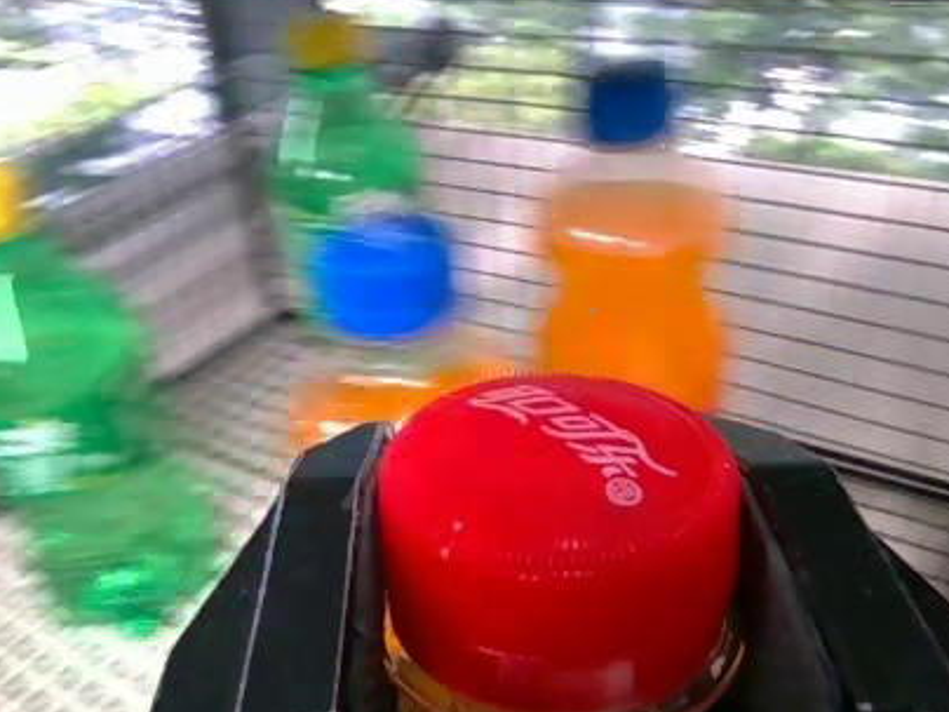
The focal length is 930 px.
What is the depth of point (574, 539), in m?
0.069
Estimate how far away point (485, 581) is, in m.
0.068
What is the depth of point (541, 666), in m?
0.068
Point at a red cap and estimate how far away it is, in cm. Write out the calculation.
Position in the image: (555, 515)
Edges: (384, 566), (738, 566)
Size in pixels = 738 - 384 = 354 px
True size ~ 2.8 cm
Depth = focal length * true size / size in pixels = 930 * 2.8 / 354 = 7.4 cm
